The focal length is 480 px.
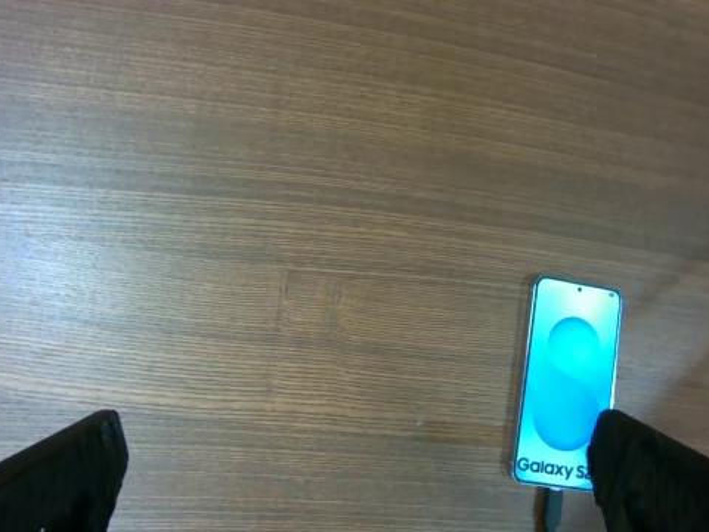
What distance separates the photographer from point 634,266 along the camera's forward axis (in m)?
0.368

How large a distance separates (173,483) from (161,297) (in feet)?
0.387

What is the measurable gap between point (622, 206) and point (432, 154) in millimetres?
159

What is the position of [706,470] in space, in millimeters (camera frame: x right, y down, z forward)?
(51, 29, 67)

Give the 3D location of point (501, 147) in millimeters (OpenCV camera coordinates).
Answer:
(112, -91, 363)

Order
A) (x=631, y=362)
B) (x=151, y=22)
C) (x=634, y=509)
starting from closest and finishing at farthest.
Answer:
(x=634, y=509) → (x=151, y=22) → (x=631, y=362)

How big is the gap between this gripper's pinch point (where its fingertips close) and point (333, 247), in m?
0.244

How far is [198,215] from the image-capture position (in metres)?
0.324

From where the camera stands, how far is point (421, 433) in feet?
1.076

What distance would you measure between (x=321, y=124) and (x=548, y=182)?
0.585 feet

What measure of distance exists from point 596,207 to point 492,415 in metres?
0.180

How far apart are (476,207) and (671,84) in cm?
20.9

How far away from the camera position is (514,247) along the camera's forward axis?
0.355 metres

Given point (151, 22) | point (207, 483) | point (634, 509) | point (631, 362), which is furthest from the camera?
point (631, 362)

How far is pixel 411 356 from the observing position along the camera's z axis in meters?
0.333

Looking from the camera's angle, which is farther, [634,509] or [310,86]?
[310,86]

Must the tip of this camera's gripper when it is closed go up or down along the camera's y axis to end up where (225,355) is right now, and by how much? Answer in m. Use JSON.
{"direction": "down", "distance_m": 0.025}

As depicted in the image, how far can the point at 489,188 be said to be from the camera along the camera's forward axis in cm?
35.8

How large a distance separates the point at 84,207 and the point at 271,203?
0.394 feet

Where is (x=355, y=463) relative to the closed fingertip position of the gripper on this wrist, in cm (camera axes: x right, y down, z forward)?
(0.0, 9.8, 22.4)

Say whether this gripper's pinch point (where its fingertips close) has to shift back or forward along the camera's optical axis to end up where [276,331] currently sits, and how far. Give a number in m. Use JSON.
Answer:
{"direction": "forward", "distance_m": 0.227}

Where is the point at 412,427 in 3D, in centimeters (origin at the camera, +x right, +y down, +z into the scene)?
(4.0, 11.1, 32.8)

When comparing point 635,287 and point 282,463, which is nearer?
point 282,463

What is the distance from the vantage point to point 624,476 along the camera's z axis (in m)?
0.084

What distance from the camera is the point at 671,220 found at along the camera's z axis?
378mm

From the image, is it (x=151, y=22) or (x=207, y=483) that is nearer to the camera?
(x=207, y=483)

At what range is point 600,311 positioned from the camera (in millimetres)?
349
